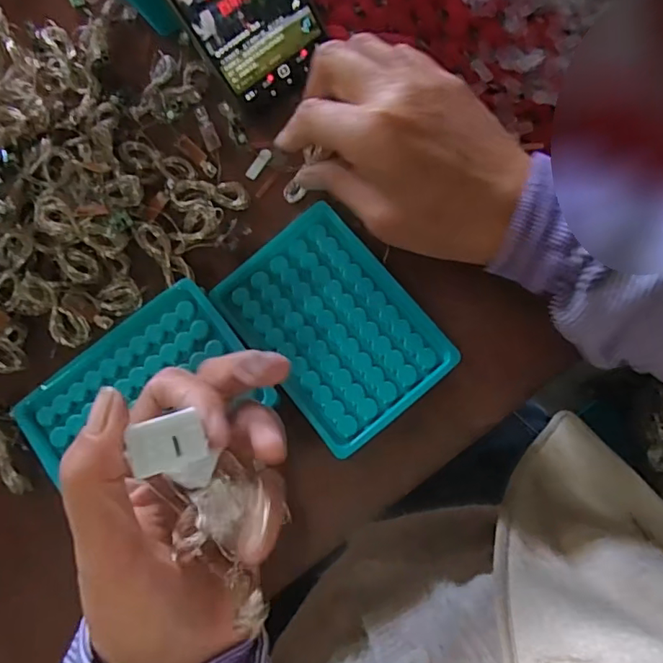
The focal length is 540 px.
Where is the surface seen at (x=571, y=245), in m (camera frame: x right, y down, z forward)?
(0.104, -0.037, 0.233)

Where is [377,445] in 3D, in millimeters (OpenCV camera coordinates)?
(27, 68, 321)

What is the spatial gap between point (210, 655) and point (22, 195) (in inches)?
11.25

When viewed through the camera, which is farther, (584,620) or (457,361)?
(457,361)

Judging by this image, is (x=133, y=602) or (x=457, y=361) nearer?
(x=133, y=602)

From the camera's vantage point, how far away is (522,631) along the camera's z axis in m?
0.234

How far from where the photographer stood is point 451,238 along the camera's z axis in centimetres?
25.5

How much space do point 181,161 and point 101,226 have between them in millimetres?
72

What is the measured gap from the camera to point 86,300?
346 millimetres

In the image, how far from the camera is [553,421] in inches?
19.48

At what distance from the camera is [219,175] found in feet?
1.203

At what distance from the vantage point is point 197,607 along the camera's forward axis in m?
0.220

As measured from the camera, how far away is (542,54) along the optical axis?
14.15 inches

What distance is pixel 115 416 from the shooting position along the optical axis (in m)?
0.190

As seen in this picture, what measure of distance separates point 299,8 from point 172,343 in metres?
0.230

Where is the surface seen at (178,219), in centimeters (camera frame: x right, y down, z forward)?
(-10.0, -7.3, 35.1)

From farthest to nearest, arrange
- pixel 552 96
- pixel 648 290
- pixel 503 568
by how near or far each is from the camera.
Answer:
pixel 552 96 → pixel 503 568 → pixel 648 290

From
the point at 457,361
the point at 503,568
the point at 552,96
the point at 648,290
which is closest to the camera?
the point at 648,290

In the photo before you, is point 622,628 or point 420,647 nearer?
point 622,628

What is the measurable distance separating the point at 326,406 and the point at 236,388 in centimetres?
9.9

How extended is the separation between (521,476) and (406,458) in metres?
0.124

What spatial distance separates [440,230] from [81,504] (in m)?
0.189

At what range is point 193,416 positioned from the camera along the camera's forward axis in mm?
200
